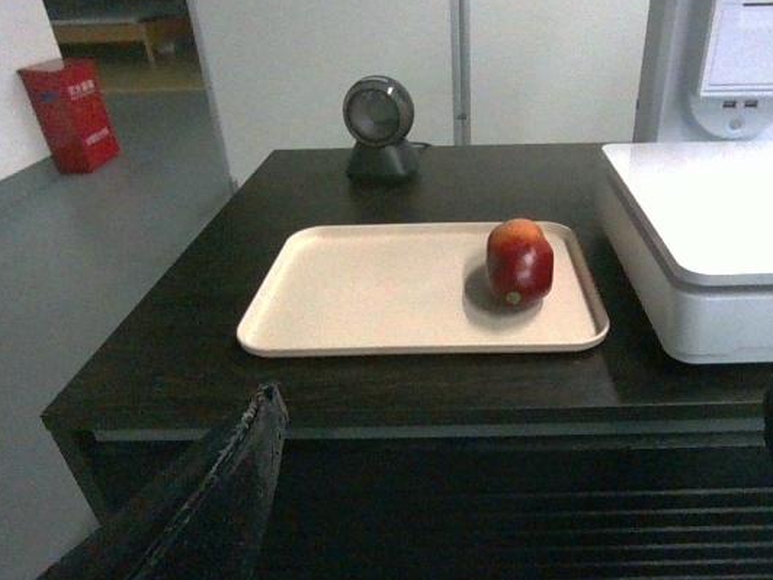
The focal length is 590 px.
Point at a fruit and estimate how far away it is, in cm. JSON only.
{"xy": [517, 262], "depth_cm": 48.0}
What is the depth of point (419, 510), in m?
0.45
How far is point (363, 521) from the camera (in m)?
0.45
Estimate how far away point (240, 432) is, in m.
0.09
